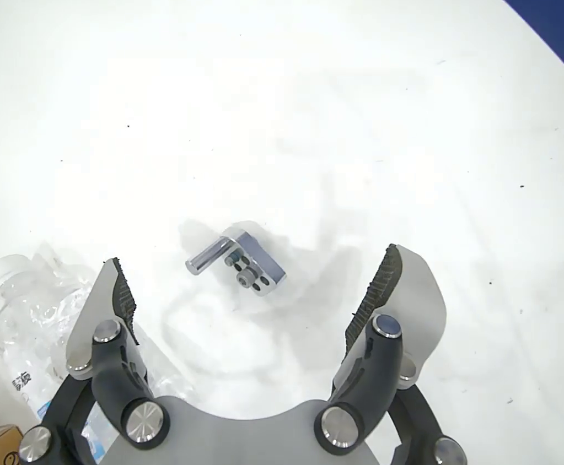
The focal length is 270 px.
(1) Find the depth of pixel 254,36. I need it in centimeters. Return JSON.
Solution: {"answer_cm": 15}
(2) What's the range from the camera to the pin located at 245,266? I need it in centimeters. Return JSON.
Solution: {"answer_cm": 14}
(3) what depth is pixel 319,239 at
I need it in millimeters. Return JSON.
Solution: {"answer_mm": 154}
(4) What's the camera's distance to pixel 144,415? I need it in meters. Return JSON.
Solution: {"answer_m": 0.06}
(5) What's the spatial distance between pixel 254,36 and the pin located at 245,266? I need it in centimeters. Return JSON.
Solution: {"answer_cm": 13}
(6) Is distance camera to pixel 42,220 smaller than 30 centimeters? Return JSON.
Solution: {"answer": true}
